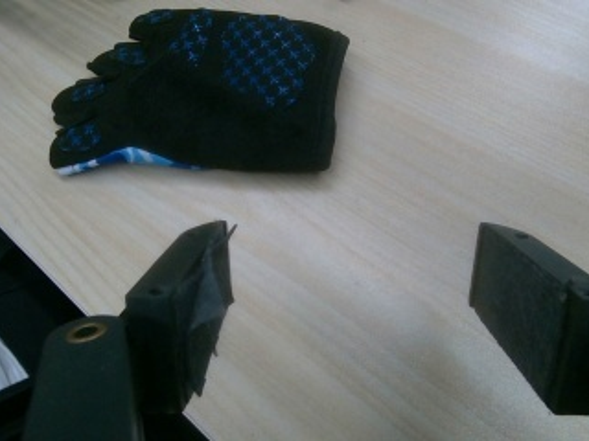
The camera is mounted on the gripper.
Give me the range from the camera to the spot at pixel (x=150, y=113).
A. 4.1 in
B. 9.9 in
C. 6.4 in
C
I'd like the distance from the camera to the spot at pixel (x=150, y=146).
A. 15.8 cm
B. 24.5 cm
A
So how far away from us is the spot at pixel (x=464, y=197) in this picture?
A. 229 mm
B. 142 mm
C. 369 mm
B
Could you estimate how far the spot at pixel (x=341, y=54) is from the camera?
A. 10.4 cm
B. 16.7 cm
B
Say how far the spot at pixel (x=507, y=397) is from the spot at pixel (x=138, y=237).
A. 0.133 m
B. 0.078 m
A
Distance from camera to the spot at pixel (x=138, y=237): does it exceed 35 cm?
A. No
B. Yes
A
